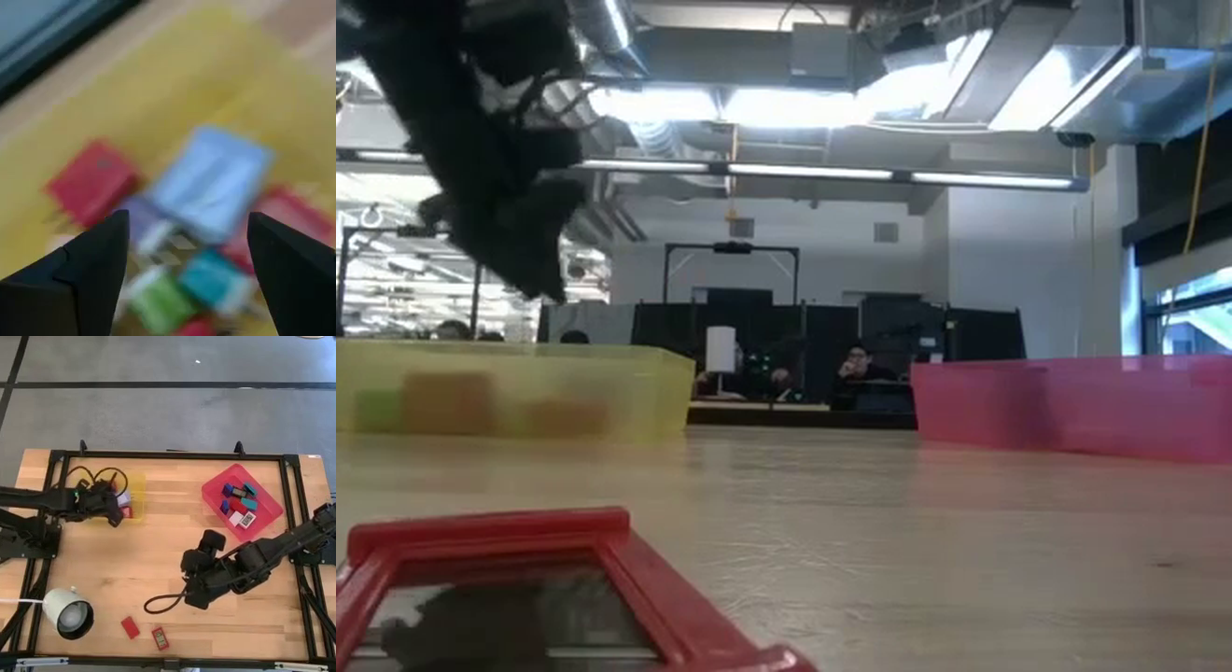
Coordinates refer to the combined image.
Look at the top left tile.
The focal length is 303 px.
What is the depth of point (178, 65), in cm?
26.8
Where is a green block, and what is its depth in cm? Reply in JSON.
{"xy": [161, 303], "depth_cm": 17.2}
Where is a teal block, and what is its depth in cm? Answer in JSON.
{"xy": [212, 276], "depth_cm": 17.2}
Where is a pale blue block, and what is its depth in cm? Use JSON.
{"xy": [212, 182], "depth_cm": 16.6}
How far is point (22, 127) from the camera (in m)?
0.278
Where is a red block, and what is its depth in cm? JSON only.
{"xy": [93, 182], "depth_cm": 21.1}
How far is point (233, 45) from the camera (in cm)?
26.4
